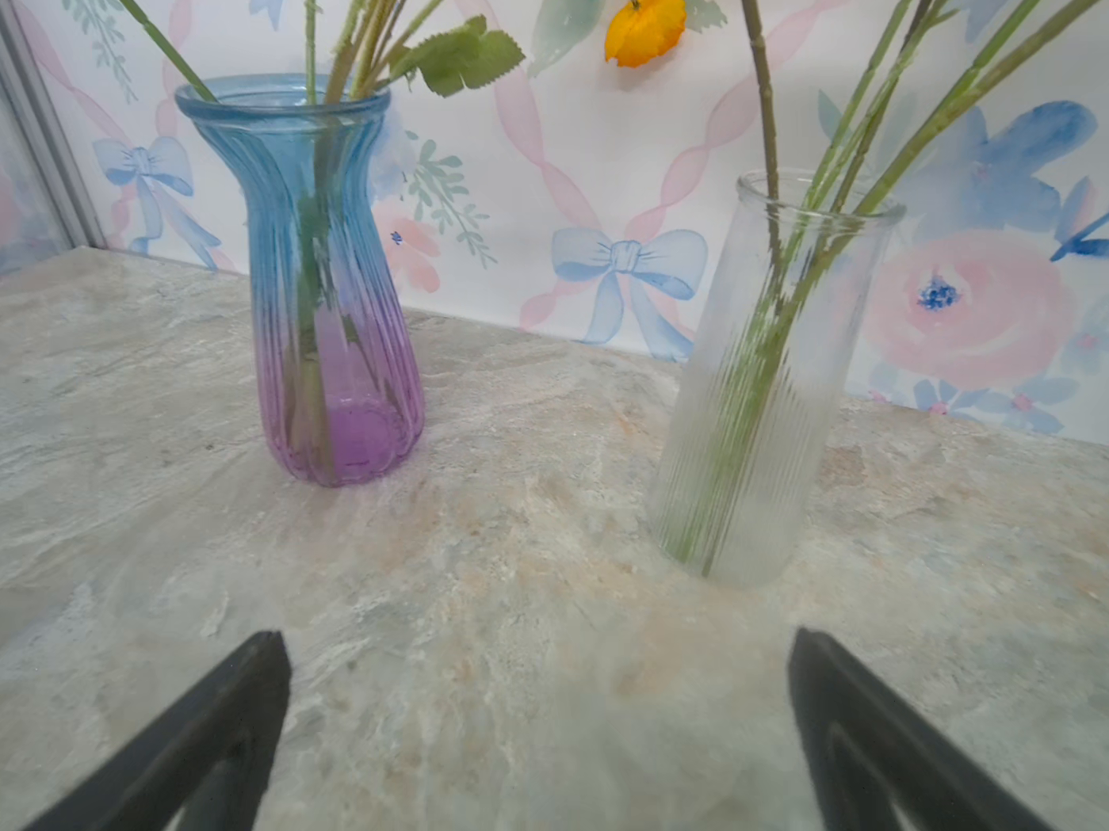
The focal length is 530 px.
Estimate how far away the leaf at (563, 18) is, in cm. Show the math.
Actual size ≈ 4.6 cm
Edge pixels: (539, 7), (592, 31)
Size in the image = √((592 − 539)² + (31 − 7)²) = 58 px
Depth = focal length × actual size / size in the image = 530 × 4.6 / 58 = 42.0 cm
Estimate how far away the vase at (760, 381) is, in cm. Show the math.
Actual size ≈ 19.8 cm
Edge pixels: (699, 575), (815, 212)
Size in the image = √((815 − 699)² + (575 − 212)²) = 381 px
Depth = focal length × actual size / size in the image = 530 × 19.8 / 381 = 27.5 cm
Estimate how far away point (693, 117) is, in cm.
42.8
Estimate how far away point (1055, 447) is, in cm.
41.2
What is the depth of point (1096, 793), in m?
0.23
